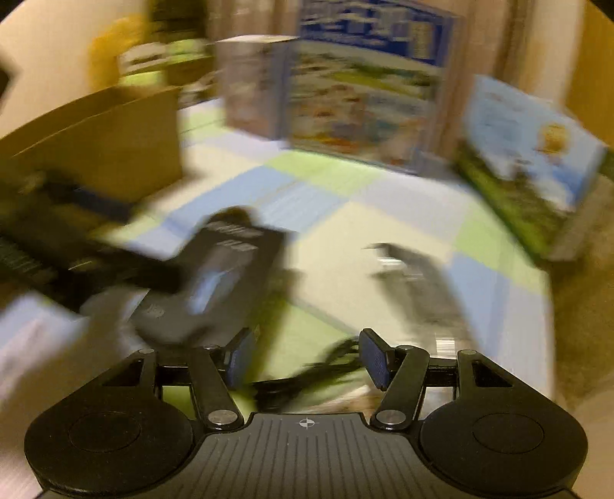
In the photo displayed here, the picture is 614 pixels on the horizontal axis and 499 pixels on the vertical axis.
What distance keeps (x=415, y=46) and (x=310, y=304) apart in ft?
1.211

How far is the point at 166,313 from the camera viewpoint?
16.4cm

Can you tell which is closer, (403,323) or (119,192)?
(403,323)

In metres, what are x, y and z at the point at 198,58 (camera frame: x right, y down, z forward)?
(-0.557, -1.064, 1.119)

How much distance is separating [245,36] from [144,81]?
843mm

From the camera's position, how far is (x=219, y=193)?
1.113 ft

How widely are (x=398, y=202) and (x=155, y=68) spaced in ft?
4.867

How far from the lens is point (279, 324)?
0.714 ft

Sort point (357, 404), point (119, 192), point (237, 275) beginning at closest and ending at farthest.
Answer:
point (357, 404), point (237, 275), point (119, 192)

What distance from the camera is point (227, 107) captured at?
0.471m

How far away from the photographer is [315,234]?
0.984ft

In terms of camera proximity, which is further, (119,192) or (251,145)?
(251,145)

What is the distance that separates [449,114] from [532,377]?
1.256m

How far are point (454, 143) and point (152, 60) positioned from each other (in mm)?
1569

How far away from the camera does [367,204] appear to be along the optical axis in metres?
0.352

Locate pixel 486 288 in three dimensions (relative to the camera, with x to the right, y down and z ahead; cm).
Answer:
(19.5, 2.5, 26.8)

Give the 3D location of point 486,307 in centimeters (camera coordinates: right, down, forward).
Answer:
(18.2, 4.3, 24.9)

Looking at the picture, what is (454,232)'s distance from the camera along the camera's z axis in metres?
0.336

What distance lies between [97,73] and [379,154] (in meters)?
1.610

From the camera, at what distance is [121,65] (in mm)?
950

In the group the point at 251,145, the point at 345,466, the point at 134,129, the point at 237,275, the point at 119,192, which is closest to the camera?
the point at 345,466

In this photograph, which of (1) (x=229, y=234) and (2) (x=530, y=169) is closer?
(1) (x=229, y=234)

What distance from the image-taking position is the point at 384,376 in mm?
93
